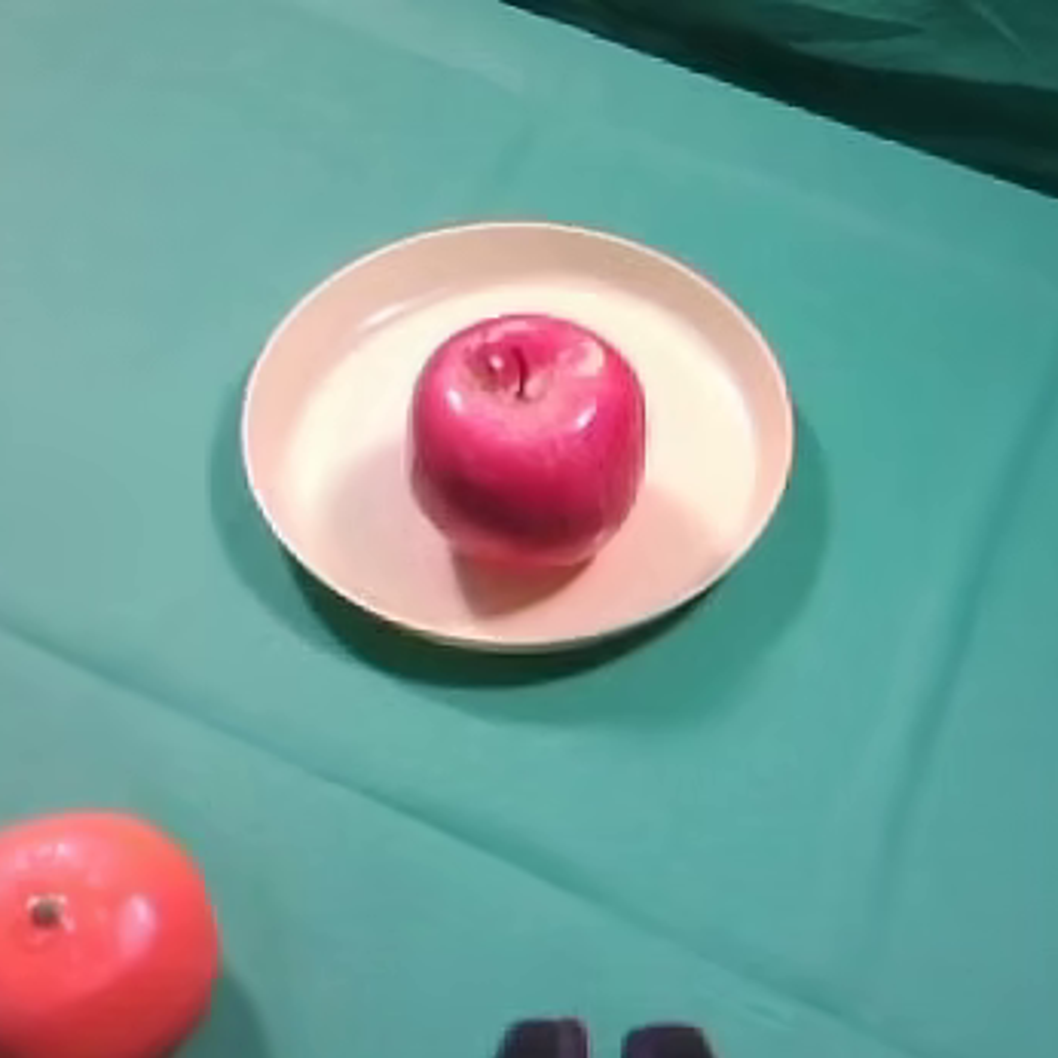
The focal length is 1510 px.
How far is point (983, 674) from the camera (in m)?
0.485
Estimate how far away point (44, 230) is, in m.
0.572
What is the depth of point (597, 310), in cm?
55.3
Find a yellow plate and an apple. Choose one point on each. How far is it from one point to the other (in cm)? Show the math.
Yellow plate: at (344, 344), depth ~ 53.7 cm
Apple: at (527, 438), depth ~ 44.0 cm
Offset in the image plane ~ 8.6 cm
Depth offset = 53.7 - 44.0 = 9.7 cm
Straight-line distance = sqrt(offset in the image plane**2 + depth offset**2) = sqrt(8.6**2 + 9.7**2) = 13.0 cm
